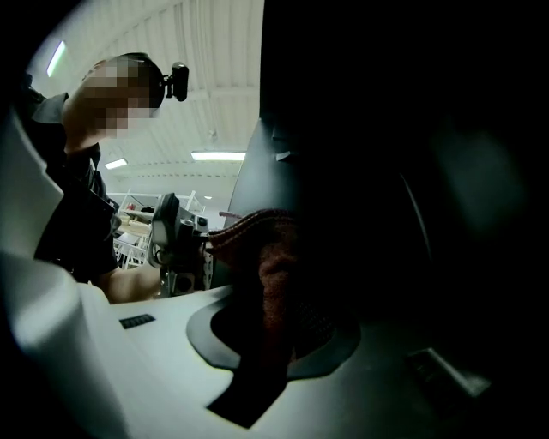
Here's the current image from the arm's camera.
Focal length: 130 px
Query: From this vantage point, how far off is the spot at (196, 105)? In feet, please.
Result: approximately 4.9 ft
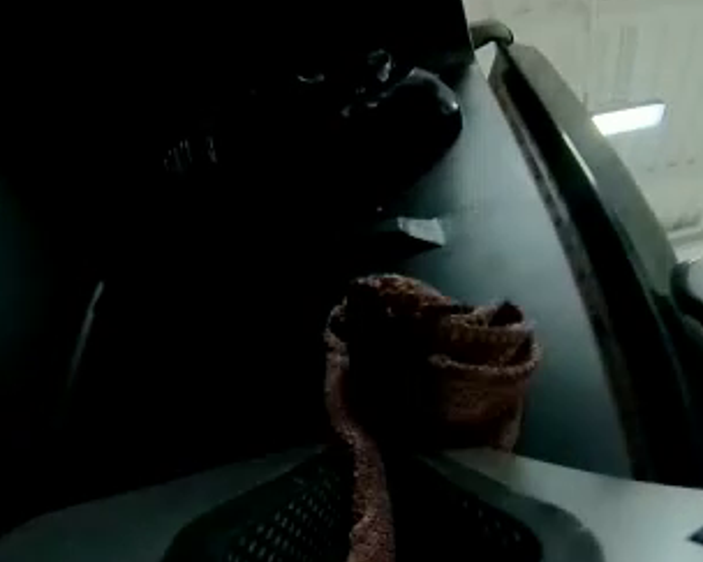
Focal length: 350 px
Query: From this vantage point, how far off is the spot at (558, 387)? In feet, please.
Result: approximately 0.4 ft
